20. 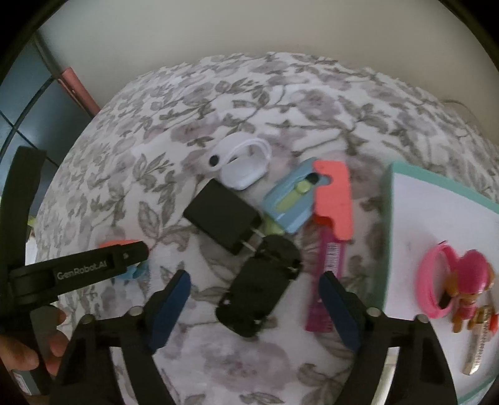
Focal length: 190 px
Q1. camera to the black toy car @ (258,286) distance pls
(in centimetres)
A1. ~12.1 cm.

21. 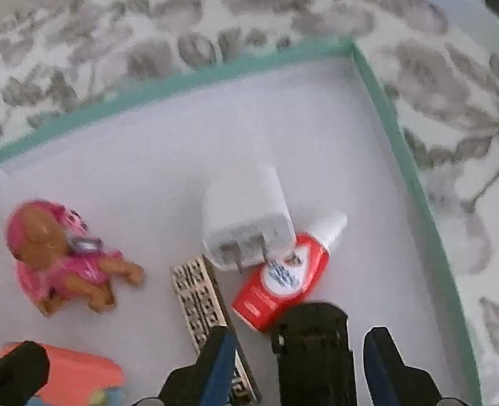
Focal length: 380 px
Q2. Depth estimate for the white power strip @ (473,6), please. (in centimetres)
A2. ~23.1 cm.

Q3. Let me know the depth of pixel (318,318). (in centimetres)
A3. ~16.0 cm.

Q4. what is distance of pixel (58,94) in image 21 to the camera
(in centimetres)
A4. ~30.3 cm.

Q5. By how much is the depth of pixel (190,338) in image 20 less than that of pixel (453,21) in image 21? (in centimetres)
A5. 12.2 cm.

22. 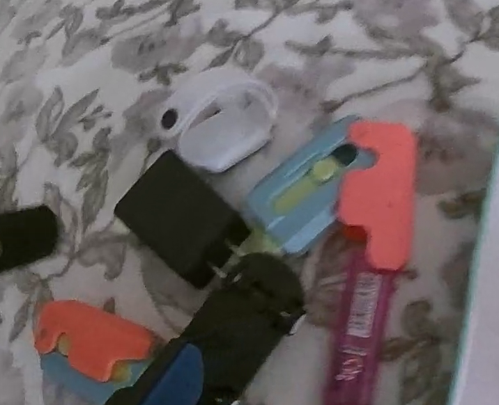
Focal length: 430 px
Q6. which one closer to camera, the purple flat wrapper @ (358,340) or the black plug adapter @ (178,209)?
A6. The purple flat wrapper.

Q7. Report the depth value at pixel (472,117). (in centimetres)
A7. ~19.4 cm.

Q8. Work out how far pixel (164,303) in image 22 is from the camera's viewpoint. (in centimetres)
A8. ~20.1 cm.

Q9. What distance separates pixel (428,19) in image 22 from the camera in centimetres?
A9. ~23.4 cm.

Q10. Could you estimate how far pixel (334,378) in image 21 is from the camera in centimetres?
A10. ~14.7 cm.

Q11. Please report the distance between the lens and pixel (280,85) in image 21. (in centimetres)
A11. ~24.7 cm.

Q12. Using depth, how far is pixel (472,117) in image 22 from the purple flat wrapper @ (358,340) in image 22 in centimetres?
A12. ~12.7 cm.

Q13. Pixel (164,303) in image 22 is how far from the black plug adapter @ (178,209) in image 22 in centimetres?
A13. ~4.7 cm.

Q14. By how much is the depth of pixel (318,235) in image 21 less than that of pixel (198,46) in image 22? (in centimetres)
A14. 9.4 cm.

